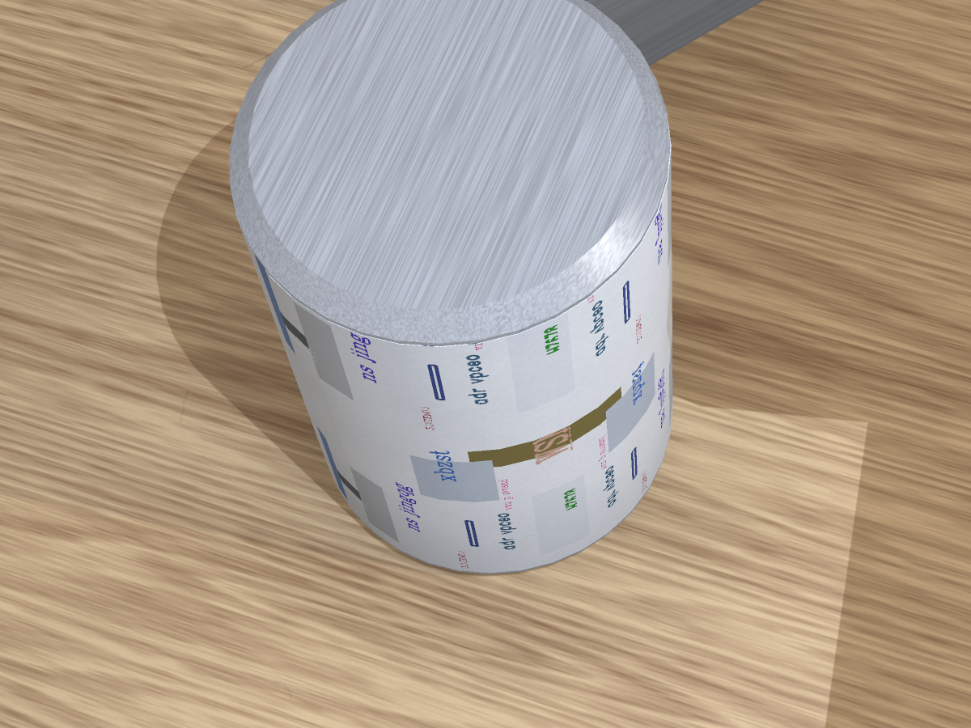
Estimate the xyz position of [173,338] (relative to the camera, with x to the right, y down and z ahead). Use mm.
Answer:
(-68, -6, 460)

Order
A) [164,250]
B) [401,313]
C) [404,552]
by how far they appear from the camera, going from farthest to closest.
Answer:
[164,250], [404,552], [401,313]

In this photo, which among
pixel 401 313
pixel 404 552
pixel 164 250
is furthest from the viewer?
pixel 164 250

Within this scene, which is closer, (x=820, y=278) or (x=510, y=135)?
(x=510, y=135)

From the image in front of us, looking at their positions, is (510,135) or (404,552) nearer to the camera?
(510,135)

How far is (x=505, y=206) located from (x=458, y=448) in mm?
51

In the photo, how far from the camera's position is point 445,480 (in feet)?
1.258

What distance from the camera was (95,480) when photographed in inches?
17.56

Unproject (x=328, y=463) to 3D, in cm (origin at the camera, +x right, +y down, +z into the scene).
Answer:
(-3.2, 2.0, 42.6)

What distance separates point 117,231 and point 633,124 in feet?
0.550

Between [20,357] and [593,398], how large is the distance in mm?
152

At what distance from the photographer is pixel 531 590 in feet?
1.400

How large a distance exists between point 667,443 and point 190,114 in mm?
140

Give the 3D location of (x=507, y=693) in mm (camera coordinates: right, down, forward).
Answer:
(4, 66, 417)

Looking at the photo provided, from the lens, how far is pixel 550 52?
13.88 inches

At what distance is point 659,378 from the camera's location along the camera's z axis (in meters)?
0.396

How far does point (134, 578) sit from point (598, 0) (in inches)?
6.15

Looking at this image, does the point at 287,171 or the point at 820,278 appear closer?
the point at 287,171

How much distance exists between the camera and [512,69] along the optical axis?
1.154ft

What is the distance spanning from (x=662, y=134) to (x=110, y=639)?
0.539 ft

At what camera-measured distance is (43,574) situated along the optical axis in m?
0.437

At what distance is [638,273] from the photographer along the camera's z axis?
348mm

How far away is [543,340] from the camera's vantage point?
0.340 metres
